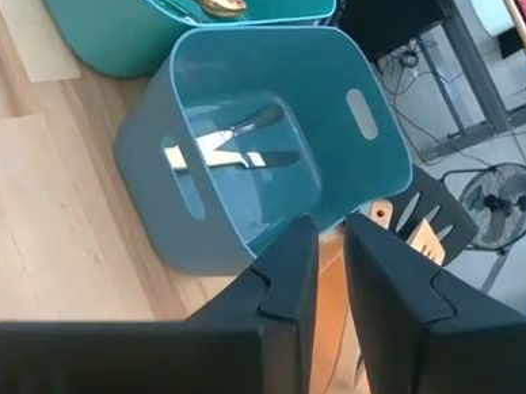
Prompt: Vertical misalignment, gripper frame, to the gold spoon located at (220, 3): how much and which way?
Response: Up by 4.2 cm.

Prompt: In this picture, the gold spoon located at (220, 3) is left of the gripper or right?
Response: Left.

